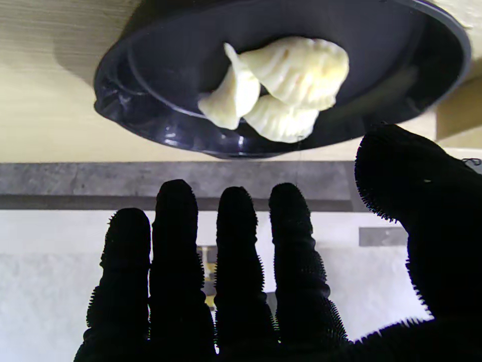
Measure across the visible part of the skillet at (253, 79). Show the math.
True span ~ 19.4 cm
Edge pixels: (93, 79), (460, 79)
Span in the image = 460 - 93 = 367 px
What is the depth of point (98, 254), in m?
0.405
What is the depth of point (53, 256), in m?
0.395
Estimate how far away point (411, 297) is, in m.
0.486
